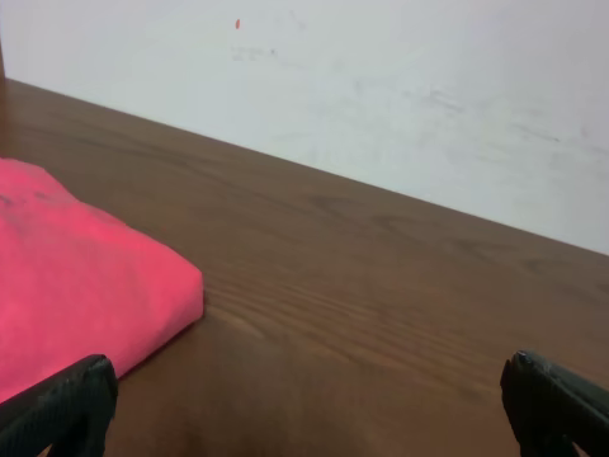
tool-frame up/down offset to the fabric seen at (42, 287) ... down 63 millimeters
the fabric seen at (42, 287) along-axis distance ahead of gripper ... 128 millimeters
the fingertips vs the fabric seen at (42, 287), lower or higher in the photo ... lower
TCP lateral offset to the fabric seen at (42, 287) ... left 156 millimeters
